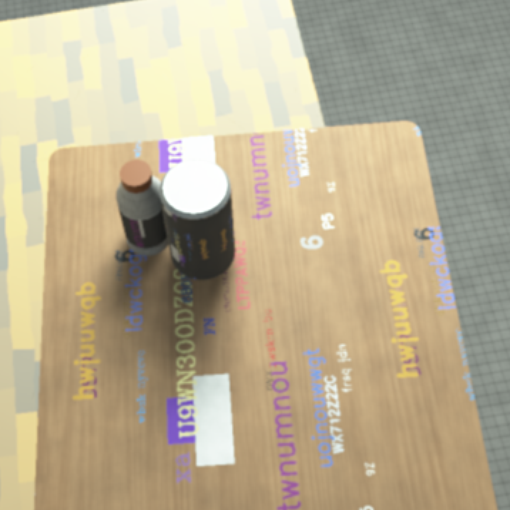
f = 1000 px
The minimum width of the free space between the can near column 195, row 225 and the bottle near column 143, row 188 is 5 millimetres.
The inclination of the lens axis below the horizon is 59 deg.
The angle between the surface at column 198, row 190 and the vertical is 90 deg.
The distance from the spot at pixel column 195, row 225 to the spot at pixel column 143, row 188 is 66 millimetres.
